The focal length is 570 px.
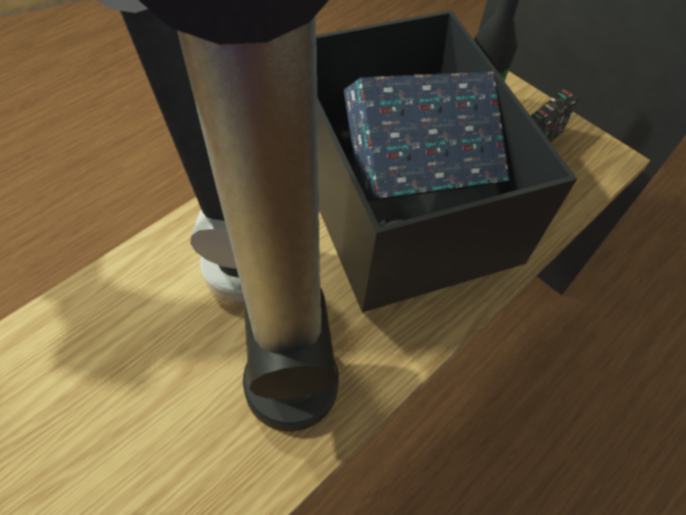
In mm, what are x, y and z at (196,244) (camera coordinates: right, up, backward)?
(-207, 18, -805)

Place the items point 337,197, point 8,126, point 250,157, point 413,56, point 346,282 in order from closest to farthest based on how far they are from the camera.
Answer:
point 250,157 → point 337,197 → point 346,282 → point 413,56 → point 8,126

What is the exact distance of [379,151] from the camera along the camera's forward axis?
828 mm

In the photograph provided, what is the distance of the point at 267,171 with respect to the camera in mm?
386

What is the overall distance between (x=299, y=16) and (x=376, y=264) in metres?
0.542

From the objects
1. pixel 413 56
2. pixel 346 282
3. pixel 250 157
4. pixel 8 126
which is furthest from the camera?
pixel 8 126

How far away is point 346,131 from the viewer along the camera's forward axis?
1.048 metres

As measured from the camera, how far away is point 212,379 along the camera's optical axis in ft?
2.756

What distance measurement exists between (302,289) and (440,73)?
69.4 cm

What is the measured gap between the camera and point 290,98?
0.344 m

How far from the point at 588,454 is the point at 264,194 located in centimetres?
141.9

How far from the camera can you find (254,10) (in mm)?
267

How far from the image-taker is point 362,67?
1023 mm

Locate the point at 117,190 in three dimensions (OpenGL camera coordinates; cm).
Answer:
(-74.9, 22.2, -189.3)

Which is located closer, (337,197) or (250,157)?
(250,157)

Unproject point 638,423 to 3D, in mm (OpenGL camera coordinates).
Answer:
(798, -448, -1562)

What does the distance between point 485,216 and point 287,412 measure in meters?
0.383

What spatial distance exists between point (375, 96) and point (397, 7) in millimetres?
1915

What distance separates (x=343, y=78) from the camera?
1026 mm

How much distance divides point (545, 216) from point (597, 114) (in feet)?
1.965

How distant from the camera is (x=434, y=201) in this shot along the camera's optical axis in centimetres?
104.1

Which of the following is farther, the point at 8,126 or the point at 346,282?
the point at 8,126
